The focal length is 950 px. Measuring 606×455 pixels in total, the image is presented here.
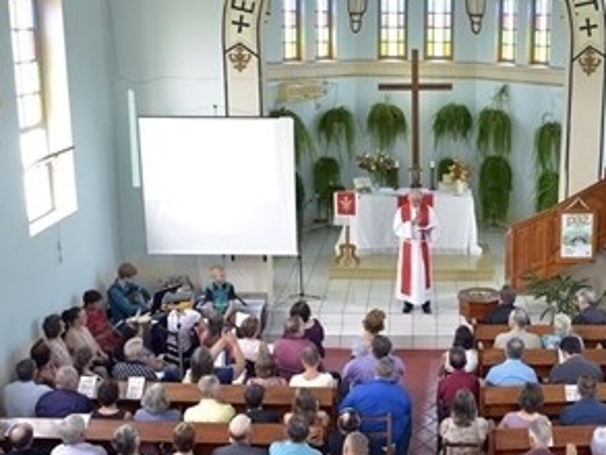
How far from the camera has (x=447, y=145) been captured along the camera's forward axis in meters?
15.8

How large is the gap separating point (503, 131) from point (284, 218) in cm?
579

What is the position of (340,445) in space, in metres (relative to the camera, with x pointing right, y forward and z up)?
(0.26, 6.62, -1.52)

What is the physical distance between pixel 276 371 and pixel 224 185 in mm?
3371

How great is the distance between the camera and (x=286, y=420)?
6.28m

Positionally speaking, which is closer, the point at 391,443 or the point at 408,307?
the point at 391,443

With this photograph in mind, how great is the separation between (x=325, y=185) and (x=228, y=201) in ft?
15.8

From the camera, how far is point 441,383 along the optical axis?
24.6 feet

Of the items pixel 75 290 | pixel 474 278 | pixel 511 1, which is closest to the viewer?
pixel 75 290

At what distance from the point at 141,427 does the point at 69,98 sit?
4.30m

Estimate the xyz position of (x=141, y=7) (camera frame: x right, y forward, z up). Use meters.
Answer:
(-1.76, 10.85, 2.44)

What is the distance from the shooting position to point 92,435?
6564 mm

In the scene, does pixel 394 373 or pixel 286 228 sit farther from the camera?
pixel 286 228

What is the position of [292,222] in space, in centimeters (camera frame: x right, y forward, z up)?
(-10, 1052, 6)

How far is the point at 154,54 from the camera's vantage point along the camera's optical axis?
11.0m

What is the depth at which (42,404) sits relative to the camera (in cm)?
696

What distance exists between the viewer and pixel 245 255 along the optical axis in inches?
443

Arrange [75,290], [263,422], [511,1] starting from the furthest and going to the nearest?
[511,1] → [75,290] → [263,422]

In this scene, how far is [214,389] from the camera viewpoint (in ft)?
22.3

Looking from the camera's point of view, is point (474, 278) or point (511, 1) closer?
point (474, 278)

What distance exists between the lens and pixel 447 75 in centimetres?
1585

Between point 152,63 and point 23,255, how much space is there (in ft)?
10.7

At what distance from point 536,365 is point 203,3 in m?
5.66
